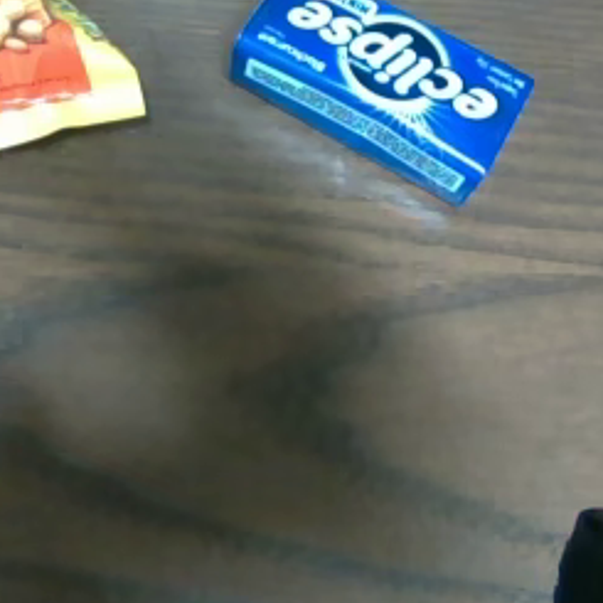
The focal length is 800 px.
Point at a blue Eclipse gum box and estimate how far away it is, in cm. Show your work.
Location: (353, 65)
Edges: (256, 9), (504, 147)
Apparent span = sqrt((504 - 256)**2 + (147 - 9)**2) = 284 px
Physical span ~ 7.6 cm
Depth = focal length * physical span / apparent span = 800 * 7.6 / 284 = 21.4 cm
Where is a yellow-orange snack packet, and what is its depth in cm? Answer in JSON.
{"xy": [23, 72], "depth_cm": 21.0}
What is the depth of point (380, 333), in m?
0.211
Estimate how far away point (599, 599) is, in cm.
8.6
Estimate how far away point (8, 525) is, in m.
0.189
